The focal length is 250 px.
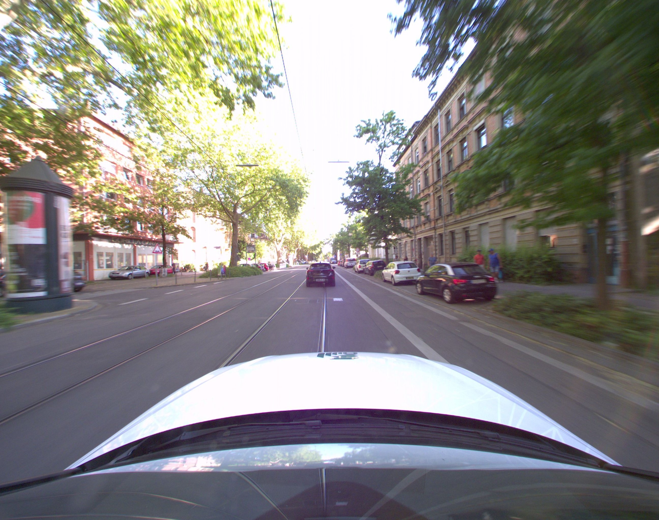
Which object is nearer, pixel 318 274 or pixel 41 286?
pixel 41 286

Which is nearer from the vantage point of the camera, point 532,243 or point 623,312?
point 623,312

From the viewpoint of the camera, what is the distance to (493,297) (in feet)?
28.4

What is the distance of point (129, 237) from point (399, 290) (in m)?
30.6

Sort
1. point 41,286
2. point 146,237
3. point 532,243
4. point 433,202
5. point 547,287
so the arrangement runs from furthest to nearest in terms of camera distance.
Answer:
point 146,237 > point 433,202 > point 532,243 > point 547,287 > point 41,286

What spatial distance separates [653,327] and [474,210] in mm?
15154

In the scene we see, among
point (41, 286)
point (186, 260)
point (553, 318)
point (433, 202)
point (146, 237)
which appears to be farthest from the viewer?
point (186, 260)

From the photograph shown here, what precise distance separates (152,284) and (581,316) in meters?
23.5

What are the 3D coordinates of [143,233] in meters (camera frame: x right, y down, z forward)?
(-23.69, -3.09, 30.66)

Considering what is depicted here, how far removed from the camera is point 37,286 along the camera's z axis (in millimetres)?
8113

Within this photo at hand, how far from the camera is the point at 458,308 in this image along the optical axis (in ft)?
25.3

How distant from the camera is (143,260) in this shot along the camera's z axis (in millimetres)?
30660

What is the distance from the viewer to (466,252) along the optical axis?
1628cm

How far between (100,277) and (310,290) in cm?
2521

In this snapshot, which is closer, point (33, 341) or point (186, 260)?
point (33, 341)

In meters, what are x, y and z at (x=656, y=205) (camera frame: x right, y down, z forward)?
(11.11, -1.82, 8.51)

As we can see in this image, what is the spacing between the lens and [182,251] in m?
47.5

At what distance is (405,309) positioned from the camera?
7755 mm

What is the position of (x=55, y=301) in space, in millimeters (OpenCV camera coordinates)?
(-9504, 1448, 8415)

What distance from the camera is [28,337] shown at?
18.7 feet

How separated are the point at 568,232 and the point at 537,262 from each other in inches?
76.7

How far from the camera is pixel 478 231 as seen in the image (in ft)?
56.9

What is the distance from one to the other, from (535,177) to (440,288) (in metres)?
5.14
